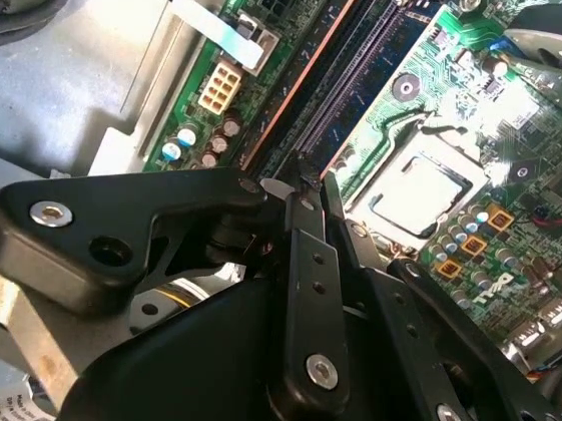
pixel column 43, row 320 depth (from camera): 6.4cm
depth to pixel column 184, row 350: 6.5cm
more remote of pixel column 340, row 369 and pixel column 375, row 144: pixel column 375, row 144
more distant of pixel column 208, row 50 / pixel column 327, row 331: pixel column 208, row 50
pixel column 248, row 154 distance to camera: 16.1cm
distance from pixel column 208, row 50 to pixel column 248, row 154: 4.5cm
